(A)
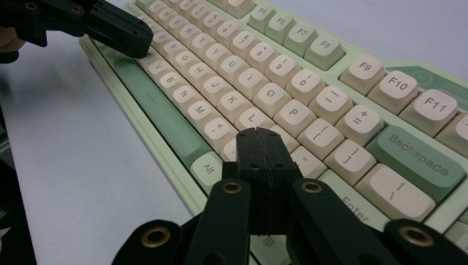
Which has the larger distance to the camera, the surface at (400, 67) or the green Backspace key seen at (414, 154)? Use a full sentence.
Of the two, the surface at (400, 67) and the green Backspace key seen at (414, 154), the farther is the surface at (400, 67).

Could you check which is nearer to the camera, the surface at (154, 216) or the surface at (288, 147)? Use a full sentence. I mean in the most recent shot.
From the camera's viewpoint, the closer of the surface at (154, 216) and the surface at (288, 147) is the surface at (288, 147).

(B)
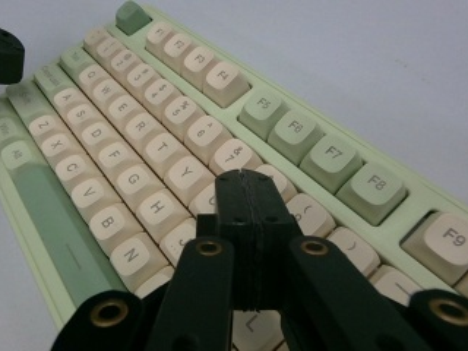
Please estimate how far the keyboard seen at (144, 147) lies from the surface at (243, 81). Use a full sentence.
The segment joining the keyboard seen at (144, 147) and the surface at (243, 81) has a length of 5.8cm.

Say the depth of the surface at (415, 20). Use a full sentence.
In camera coordinates, the surface at (415, 20) has a depth of 22.3cm.

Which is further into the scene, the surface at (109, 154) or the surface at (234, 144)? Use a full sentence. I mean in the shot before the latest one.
Depth comparison of the surface at (109, 154) and the surface at (234, 144): the farther is the surface at (109, 154).

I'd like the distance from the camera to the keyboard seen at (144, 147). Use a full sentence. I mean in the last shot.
Seen from the camera, the keyboard seen at (144, 147) lies at a depth of 14.9cm.

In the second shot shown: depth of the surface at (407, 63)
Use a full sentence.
The camera sees the surface at (407, 63) at a depth of 20.2cm.

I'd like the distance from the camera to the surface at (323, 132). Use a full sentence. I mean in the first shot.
The z-distance from the camera to the surface at (323, 132) is 12.6cm.

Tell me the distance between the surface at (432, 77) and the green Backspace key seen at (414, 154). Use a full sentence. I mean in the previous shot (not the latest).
The surface at (432, 77) and the green Backspace key seen at (414, 154) are 5.3cm apart.

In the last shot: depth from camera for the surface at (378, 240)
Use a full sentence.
From where the picture was taken, the surface at (378, 240) is about 11.5cm away.

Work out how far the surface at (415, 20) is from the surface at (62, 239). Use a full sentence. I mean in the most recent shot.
Between the surface at (415, 20) and the surface at (62, 239), the distance is 25.3cm.

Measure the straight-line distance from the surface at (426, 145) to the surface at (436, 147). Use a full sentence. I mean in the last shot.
The surface at (426, 145) and the surface at (436, 147) are 0.5cm apart.

